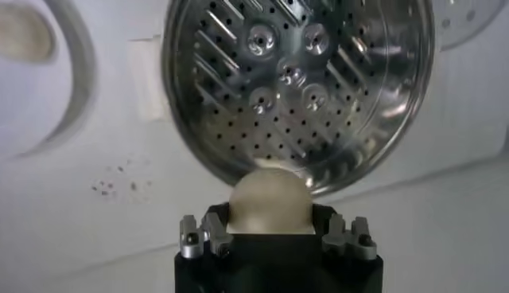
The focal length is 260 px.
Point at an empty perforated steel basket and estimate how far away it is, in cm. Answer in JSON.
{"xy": [297, 79], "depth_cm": 33.9}
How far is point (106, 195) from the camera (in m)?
0.50
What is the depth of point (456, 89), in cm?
55.4
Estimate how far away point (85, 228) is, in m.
0.52
